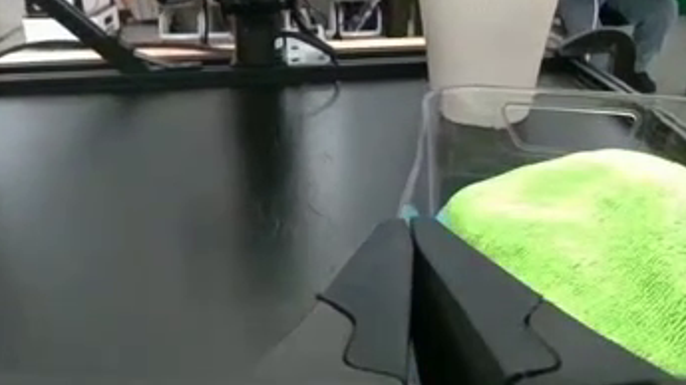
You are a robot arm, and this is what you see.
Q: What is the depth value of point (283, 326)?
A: 0.355 m
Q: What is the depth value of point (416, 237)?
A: 0.097 m
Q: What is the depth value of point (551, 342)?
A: 0.066 m
